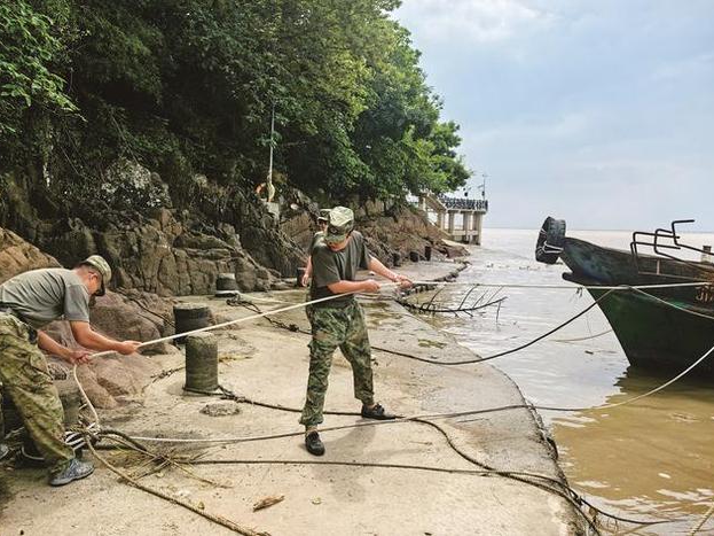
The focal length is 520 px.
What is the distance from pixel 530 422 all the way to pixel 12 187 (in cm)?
1134

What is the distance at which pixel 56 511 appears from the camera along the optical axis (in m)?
3.17

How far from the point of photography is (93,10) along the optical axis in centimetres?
1218

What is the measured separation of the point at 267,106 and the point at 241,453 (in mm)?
15831

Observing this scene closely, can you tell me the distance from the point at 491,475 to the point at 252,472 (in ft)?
5.82

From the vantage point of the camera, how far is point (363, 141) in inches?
1181

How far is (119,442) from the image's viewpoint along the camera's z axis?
4152 mm

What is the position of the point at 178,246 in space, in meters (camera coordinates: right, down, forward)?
(-4.75, -0.58, 13.80)

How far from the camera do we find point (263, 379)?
6334 millimetres

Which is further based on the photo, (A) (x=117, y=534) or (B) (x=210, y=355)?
(B) (x=210, y=355)

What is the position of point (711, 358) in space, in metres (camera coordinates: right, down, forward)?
(5.80, 1.48, 8.76)

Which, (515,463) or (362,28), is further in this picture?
(362,28)

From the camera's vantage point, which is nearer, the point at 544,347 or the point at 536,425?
the point at 536,425

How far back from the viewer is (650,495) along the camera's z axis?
4.82 metres

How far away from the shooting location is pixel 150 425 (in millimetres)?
4685

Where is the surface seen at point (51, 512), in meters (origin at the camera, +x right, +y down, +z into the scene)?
(-1.87, 1.49, 3.15)

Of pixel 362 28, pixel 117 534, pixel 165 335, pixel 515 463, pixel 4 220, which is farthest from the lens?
pixel 362 28

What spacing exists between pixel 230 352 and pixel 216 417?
2504 millimetres

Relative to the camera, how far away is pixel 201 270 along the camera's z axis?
13.2 metres

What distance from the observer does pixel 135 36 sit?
1302 centimetres

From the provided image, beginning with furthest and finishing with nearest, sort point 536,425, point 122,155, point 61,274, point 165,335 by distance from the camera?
point 122,155, point 165,335, point 536,425, point 61,274

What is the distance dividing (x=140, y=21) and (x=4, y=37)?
7.72 meters

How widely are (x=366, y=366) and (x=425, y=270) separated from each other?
834 inches
